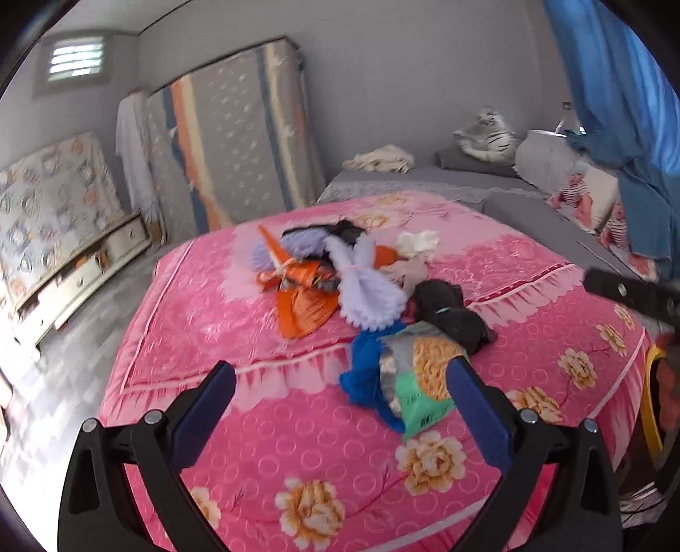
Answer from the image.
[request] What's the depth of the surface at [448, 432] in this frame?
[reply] 0.155 metres.
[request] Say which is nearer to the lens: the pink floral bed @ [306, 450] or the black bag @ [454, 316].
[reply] The pink floral bed.
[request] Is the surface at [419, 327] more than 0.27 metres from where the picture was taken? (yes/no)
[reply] No.
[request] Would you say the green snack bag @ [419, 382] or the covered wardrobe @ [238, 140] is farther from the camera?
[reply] The covered wardrobe.
